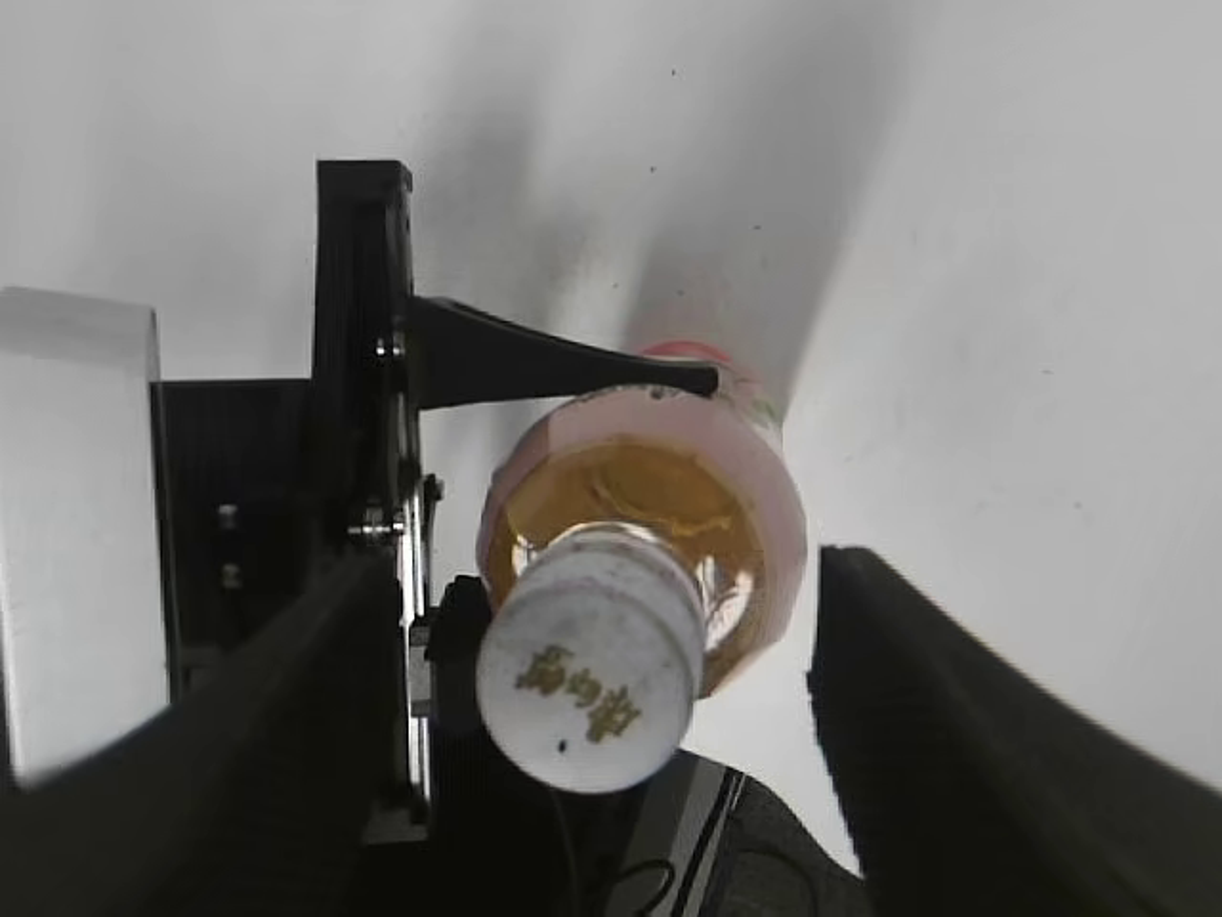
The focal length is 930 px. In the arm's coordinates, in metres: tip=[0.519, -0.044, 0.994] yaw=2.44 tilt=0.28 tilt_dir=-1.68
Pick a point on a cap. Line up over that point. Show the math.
Cap: pixel (589, 658)
Spot straight below the gripper: (606, 620)
Gap right in the image ≈ -0.002 m
Gap up in the image ≈ -0.004 m
Image right, in the arm's axes = (cos(yaw), sin(yaw)) = (cos(2.44), sin(2.44)) = (-0.764, 0.645)
Image up, in the arm's axes = (-sin(yaw), cos(yaw)) = (-0.645, -0.764)
Move = gap right * image right + gap up * image up = -0.002 * (-0.764, 0.645) + (-0.004) * (-0.645, -0.764) = (0.004, 0.002) m
Target = tip + move = (0.519, -0.044) + (0.004, 0.002) = (0.523, -0.042) m
Length of the move = sqrt(0.004^2 + 0.002^2) = 0.004 m
Already lined up (within 0.02 m)? 0.004 < 0.02, so yes
